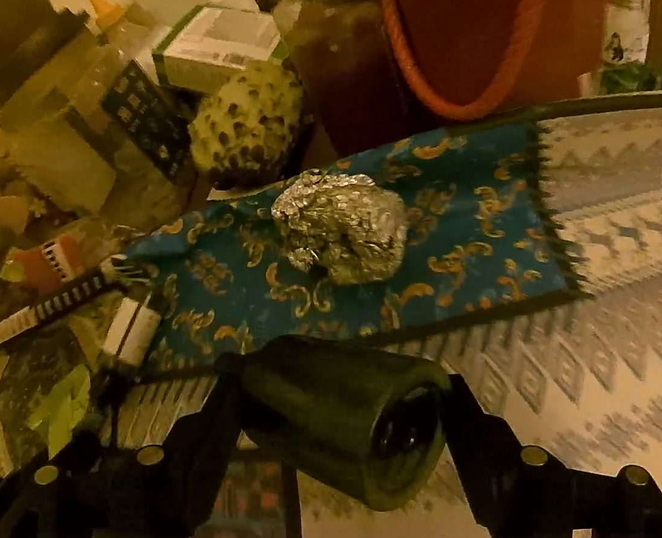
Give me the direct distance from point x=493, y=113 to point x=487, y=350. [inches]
around 3.7 in
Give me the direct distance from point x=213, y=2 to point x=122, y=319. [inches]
around 11.7 in
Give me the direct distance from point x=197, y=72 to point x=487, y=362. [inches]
around 10.4 in
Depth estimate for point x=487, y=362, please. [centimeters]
around 13.4 cm
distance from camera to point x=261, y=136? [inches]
around 7.4 in
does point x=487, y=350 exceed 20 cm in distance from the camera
no
